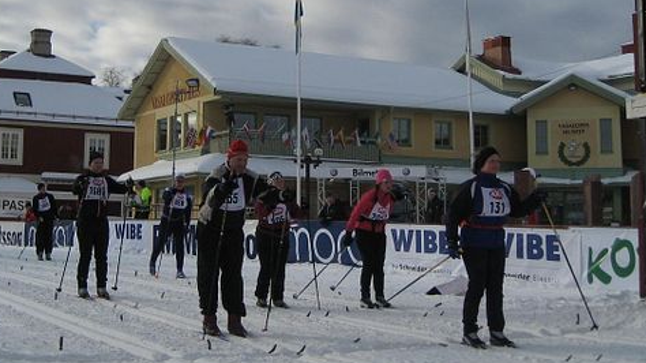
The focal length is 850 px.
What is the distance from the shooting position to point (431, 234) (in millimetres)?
16801

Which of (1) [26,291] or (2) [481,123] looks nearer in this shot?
(1) [26,291]

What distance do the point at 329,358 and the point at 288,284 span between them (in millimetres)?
6946

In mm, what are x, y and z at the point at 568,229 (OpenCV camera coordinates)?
(4071, 799, 14296)

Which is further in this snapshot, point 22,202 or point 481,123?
point 22,202

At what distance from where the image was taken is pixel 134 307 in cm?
993

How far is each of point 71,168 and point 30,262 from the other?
36438 mm

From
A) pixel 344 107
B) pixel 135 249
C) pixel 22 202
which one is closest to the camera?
pixel 135 249

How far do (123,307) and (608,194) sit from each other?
32.4m

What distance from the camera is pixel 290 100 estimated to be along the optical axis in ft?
119

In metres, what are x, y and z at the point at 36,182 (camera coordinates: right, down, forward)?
(-17.79, 0.04, 52.20)

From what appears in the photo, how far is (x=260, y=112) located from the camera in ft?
121

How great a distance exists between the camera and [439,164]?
39.6 m

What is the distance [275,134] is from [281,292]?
25.7 meters

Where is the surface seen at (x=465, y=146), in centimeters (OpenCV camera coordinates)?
(672, -165, 4050)

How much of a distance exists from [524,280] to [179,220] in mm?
6169

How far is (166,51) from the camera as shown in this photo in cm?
3936

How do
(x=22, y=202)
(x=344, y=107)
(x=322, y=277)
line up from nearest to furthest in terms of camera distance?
(x=322, y=277) < (x=344, y=107) < (x=22, y=202)

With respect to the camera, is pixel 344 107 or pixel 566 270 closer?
pixel 566 270

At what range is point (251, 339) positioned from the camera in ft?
25.7

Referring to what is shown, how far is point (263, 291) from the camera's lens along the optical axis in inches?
409

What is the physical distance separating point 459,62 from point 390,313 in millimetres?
38556

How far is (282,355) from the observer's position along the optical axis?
701cm
